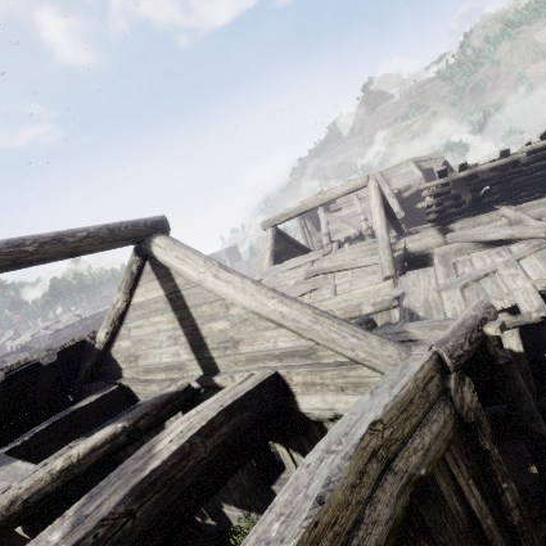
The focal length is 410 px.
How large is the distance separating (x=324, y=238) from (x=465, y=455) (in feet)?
69.5

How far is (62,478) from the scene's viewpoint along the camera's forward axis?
5933 mm

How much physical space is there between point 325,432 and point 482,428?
215 centimetres

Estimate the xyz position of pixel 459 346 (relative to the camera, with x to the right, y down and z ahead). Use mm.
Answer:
(2261, 883, 4796)

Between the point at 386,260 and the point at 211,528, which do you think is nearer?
the point at 211,528

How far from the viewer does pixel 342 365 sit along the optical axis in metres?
5.16

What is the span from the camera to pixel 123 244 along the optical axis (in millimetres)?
7193

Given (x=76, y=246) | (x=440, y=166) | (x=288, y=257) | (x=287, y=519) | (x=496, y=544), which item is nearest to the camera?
(x=287, y=519)

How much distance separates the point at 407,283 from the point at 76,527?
9.25m

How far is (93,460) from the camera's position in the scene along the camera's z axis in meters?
6.22

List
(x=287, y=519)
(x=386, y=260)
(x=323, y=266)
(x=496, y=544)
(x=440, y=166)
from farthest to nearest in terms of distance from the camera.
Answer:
(x=440, y=166) → (x=323, y=266) → (x=386, y=260) → (x=496, y=544) → (x=287, y=519)

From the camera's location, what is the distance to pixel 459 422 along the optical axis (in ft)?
14.4

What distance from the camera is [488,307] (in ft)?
20.0

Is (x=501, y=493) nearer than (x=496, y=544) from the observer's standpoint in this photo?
No

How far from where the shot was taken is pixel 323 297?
1307 centimetres

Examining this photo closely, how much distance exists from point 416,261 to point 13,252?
11509mm

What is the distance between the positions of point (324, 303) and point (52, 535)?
9432mm

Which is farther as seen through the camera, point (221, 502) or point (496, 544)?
point (221, 502)

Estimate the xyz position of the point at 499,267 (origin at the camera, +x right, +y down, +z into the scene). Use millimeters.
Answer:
(5657, -118, 9626)

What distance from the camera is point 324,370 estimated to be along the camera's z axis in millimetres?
5322

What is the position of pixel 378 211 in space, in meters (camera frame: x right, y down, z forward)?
(3.75, -2.18, 13.99)

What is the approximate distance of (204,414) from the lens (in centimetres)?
529

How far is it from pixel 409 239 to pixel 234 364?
1304 cm
